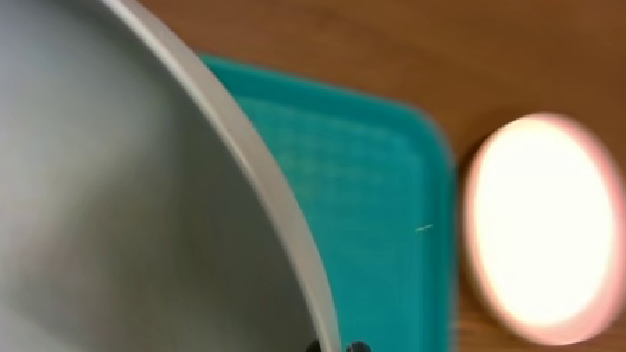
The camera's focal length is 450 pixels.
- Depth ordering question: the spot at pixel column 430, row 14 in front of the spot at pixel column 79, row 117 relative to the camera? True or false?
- False.
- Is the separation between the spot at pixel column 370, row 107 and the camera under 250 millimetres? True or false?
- False.
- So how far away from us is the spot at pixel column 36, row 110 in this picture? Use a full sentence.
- Seen from the camera, the spot at pixel column 36, row 110 lies at a depth of 103 millimetres.
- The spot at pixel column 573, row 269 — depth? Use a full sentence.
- Measured from the camera, the spot at pixel column 573, row 269 is 367 millimetres away.
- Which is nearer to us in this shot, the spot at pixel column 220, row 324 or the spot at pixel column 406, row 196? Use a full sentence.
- Between the spot at pixel column 220, row 324 and the spot at pixel column 406, row 196, the one more in the foreground is the spot at pixel column 220, row 324.
